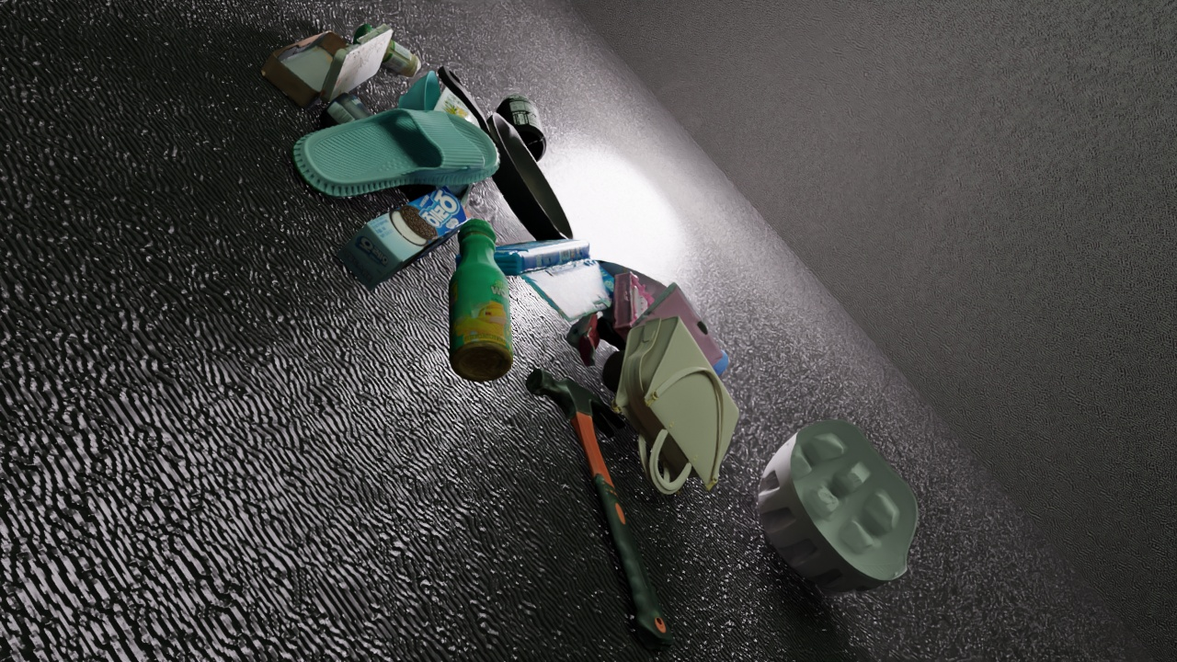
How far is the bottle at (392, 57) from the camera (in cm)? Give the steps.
Opposite edges: (356, 28), (417, 72)
Actual size ≈ 11.9 cm
Apparent size = √((417 − 356)² + (72 − 28)²) = 75 px
Focal length ≈ 840 px
Distance = focal length × actual size / apparent size = 840 × 11.9 / 75 = 133.3 cm
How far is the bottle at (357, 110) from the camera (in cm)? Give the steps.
Opposite edges: (331, 101), (415, 198)
Actual size ≈ 16.1 cm
Apparent size = √((415 − 331)² + (198 − 101)²) = 128 px
Distance = focal length × actual size / apparent size = 840 × 16.1 / 128 = 105.7 cm
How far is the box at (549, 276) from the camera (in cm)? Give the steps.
Opposite edges: (503, 273), (604, 274)
Actual size ≈ 13.4 cm
Apparent size = √((604 − 503)² + (274 − 273)²) = 101 px
Distance = focal length × actual size / apparent size = 840 × 13.4 / 101 = 111.4 cm
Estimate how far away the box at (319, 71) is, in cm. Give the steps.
Opposite edges: (267, 79), (393, 32)
Actual size ≈ 17.8 cm
Apparent size = √((393 − 267)² + (79 − 32)²) = 134 px
Distance = focal length × actual size / apparent size = 840 × 17.8 / 134 = 111.6 cm
